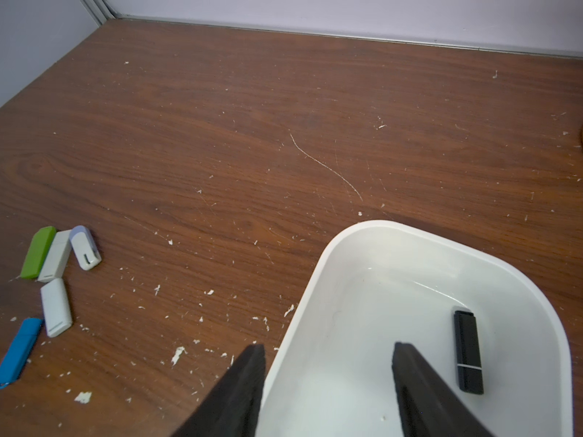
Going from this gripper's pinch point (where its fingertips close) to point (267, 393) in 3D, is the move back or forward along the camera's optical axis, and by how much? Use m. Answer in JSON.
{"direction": "forward", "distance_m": 0.059}

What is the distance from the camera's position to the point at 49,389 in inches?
9.87

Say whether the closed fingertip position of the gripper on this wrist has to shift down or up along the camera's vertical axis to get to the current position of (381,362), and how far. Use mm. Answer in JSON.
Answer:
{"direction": "down", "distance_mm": 63}

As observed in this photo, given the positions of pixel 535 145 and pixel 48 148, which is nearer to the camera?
pixel 535 145

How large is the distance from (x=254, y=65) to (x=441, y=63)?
1.055ft

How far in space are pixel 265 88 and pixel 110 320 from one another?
364mm

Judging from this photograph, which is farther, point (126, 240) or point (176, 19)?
point (176, 19)

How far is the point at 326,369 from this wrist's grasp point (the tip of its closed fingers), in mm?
133

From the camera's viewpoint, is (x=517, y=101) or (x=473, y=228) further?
(x=517, y=101)

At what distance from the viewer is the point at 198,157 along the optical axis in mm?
366

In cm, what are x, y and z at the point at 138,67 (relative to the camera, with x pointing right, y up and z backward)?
(-29.6, 27.6, -52.0)

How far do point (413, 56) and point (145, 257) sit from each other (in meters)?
0.49

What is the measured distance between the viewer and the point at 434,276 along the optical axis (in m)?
0.21

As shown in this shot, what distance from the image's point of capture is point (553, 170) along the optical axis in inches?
10.07

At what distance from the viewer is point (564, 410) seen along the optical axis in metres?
0.12

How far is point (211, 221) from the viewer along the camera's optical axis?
0.31 metres

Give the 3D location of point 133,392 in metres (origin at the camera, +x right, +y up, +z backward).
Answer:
(-0.138, -0.143, -0.233)

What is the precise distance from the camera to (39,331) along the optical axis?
28.1 cm

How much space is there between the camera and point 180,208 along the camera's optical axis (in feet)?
1.07

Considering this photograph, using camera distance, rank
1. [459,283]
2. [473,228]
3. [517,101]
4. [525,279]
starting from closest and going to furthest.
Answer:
[525,279] < [459,283] < [473,228] < [517,101]

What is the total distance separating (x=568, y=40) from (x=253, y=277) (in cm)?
56.0

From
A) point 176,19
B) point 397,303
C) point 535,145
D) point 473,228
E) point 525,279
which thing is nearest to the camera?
point 525,279

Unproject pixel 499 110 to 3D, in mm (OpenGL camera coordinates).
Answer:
(291, 142, -313)

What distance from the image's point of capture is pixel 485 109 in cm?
31.8

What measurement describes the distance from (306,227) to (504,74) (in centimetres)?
38.5

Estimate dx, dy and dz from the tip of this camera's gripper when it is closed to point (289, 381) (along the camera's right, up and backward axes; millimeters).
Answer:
(-12, -64, -91)

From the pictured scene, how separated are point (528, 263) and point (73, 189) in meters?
0.56
